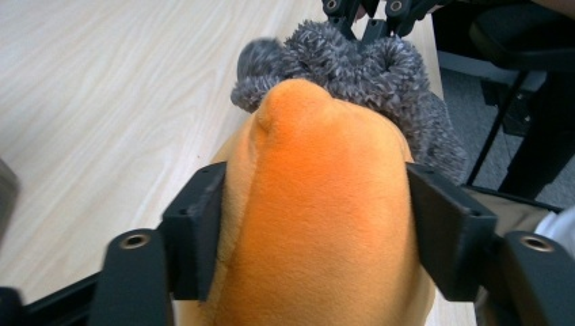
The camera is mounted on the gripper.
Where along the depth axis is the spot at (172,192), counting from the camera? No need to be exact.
About 0.22 m.
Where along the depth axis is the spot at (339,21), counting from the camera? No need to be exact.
About 0.16 m.
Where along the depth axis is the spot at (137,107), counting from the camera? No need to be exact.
About 0.28 m.
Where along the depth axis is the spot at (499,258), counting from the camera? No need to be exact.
About 0.06 m.
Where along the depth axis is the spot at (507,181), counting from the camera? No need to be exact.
About 0.47 m.
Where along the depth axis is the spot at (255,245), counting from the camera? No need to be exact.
About 0.08 m.
